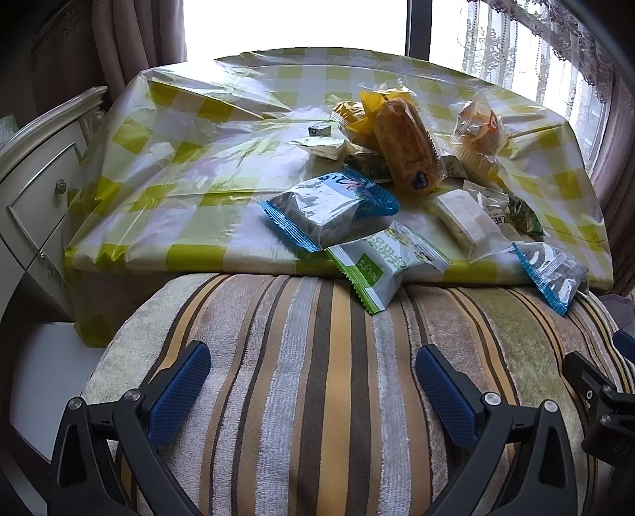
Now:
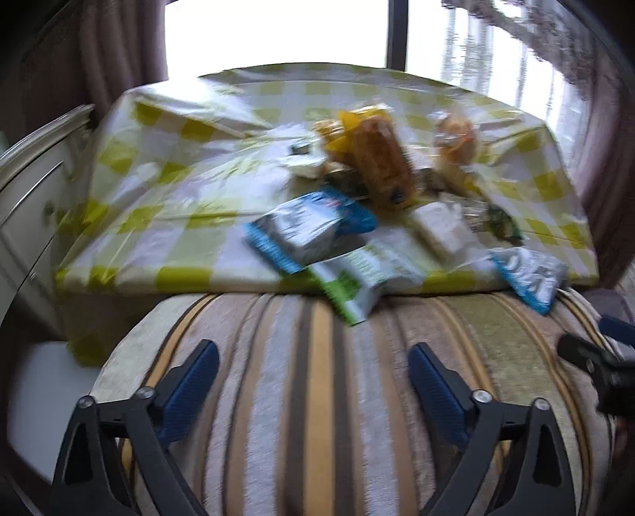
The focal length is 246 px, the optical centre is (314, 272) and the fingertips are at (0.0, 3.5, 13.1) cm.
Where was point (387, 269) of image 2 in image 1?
[408, 256]
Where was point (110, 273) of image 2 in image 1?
[119, 251]
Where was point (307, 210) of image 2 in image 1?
[327, 190]
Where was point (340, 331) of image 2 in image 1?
[359, 320]
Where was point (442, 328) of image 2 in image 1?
[463, 321]
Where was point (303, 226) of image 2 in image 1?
[323, 205]
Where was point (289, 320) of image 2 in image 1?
[306, 305]
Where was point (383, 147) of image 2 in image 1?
[407, 129]
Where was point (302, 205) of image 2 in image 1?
[322, 184]
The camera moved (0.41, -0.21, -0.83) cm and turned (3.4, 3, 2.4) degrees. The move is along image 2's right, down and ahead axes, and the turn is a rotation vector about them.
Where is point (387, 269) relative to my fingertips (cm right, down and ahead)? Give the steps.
Same point in image 1: (408, 256)
Lens distortion: small
Corrected for the turn = (408, 256) rotated by (-3.4, -3, -2.4) degrees = (393, 267)
Disparity in x = 393 - 387 = 6 px, too small to triangulate
Depth by eye ≈ 15.6 cm
Right of the camera ≈ 4.8 cm
Down from the camera ≈ -0.2 cm
Offset = (right, down, depth) - fingertips = (4.8, -0.2, 15.6) - (0.0, 3.5, 13.1) = (4.8, -3.7, 2.5) cm
Between the fingers? no
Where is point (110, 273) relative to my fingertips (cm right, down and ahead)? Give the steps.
Same point in image 1: (119, 251)
Lens distortion: too large to triangulate
Depth by eye ≈ 18.2 cm
Right of the camera ≈ -20.4 cm
Down from the camera ≈ 0.1 cm
Offset = (right, down, depth) - fingertips = (-20.4, 0.1, 18.2) - (0.0, 3.5, 13.1) = (-20.4, -3.4, 5.1) cm
Between the fingers? no
